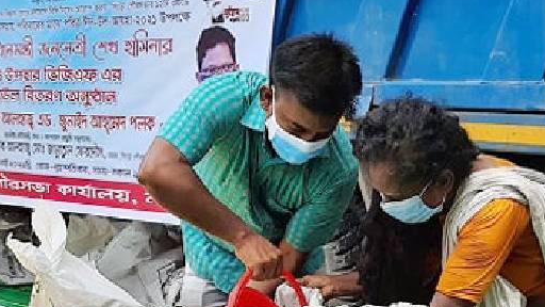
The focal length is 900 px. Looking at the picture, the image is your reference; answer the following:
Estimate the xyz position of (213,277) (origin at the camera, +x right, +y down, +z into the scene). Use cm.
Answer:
(-16, 33, 234)

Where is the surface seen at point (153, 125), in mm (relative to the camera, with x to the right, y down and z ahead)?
(-508, -120, 3850)

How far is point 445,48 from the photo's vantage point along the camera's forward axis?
288cm

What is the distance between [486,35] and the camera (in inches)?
108

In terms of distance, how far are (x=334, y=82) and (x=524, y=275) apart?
0.57 meters

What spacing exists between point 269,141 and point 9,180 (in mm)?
2849

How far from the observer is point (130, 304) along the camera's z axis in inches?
109

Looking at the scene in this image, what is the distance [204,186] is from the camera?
2160 mm

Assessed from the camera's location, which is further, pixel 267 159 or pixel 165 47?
pixel 165 47

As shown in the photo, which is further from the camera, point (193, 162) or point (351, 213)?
point (351, 213)

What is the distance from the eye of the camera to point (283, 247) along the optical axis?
2221 mm

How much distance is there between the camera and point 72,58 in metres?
4.16

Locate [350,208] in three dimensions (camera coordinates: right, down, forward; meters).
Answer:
(0.27, 0.19, 3.06)

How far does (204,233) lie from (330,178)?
14.6 inches

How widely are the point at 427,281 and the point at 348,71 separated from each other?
52 centimetres

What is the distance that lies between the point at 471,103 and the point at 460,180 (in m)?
0.93

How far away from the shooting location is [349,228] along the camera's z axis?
2969 millimetres

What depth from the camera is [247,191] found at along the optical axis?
2297 millimetres

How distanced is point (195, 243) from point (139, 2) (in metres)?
1.69

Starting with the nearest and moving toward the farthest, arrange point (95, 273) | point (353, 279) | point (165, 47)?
point (353, 279), point (95, 273), point (165, 47)

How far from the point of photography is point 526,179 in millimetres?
1815

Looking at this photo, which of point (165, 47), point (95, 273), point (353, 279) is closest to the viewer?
point (353, 279)
